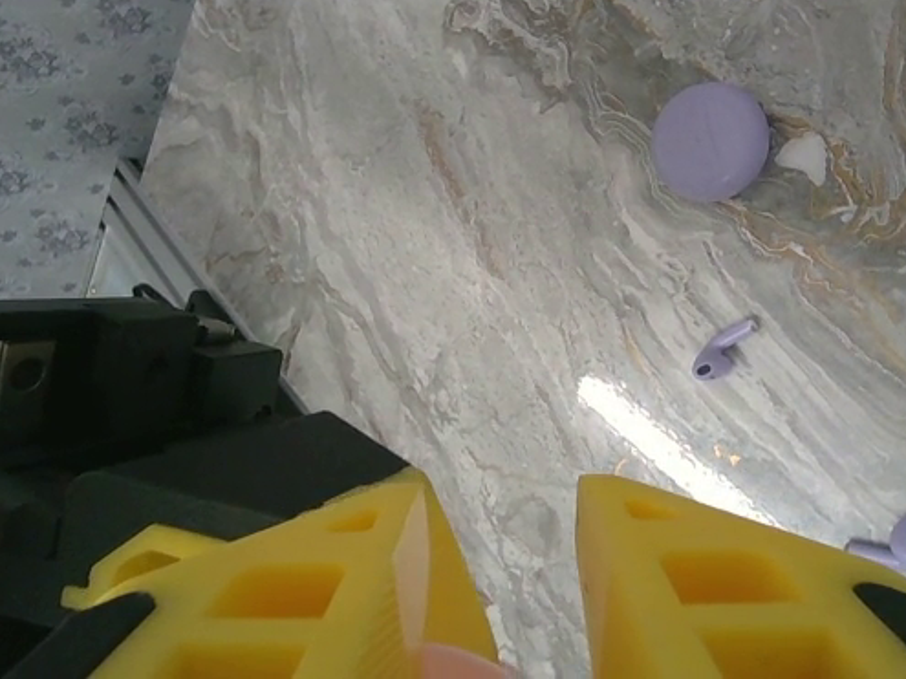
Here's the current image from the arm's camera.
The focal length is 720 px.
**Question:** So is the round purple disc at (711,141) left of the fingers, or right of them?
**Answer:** Pretty sure it's right.

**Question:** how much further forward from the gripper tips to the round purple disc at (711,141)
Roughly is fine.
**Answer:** Approximately 8 in.

